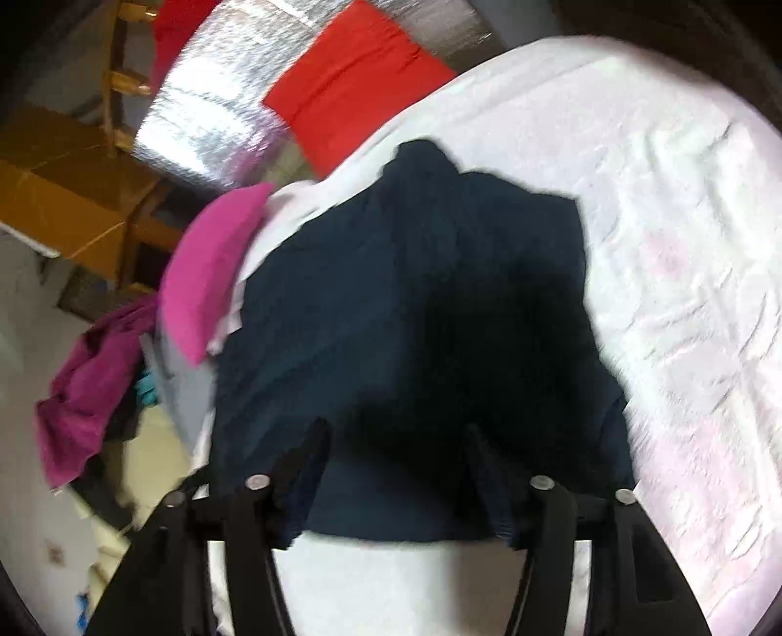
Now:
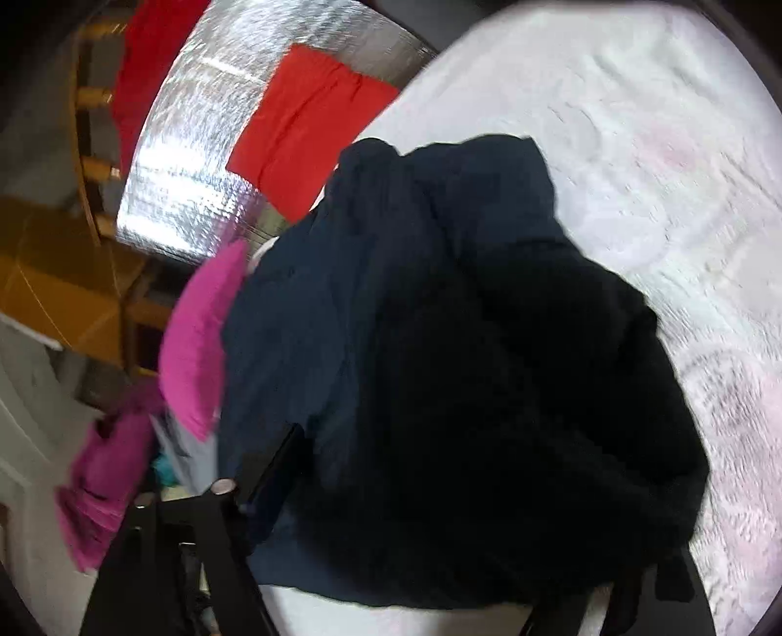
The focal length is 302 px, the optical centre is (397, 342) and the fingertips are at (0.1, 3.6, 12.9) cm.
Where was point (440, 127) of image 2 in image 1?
[488, 145]
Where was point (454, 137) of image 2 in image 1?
[502, 166]
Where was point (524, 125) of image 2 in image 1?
[561, 180]
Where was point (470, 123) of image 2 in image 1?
[517, 154]
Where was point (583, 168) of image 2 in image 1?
[595, 242]
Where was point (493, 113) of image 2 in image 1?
[540, 154]
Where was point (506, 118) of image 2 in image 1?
[547, 164]
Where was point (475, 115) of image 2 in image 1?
[524, 147]
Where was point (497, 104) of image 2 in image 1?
[545, 145]
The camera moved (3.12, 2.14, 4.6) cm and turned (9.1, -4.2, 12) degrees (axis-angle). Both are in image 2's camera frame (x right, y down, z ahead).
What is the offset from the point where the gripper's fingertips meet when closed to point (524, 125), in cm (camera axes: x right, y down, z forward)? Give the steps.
Match in image 1: (561, 180)
Lens distortion: too large to triangulate
Depth ~ 14.4 cm
Right of the camera ~ 8.2 cm
Down from the camera ~ -14.0 cm
Offset = (right, down, depth) - fingertips = (8.2, -14.0, 14.4) - (0.1, 3.6, 12.9) = (8.1, -17.6, 1.5) cm
Between the fingers? no
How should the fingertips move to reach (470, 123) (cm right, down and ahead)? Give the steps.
Match in image 1: (517, 154)
Lens distortion: significant, but it mostly cancels in the depth
With the camera's turn undone = (517, 154) rotated by (-9.1, 4.2, -12) degrees = (497, 190)
Disparity in y = 190 - 123 = 67 px
Pixels from centre = 190 - 342 = -152 px
Depth = (focal length * move down - pixels from centre * move ahead) / disparity = (302 * 2.14 - (-152) * 4.6) / 67 = (646.28 - (-699.2)) / 67 = 1345.48 / 67 = 20.1 cm
Right of the camera ~ 6.2 cm
Down from the camera ~ -18.7 cm
Offset = (right, down, depth) - fingertips = (6.2, -18.7, 20.1) - (0.1, 3.6, 12.9) = (6.1, -22.3, 7.2) cm
Between the fingers? no
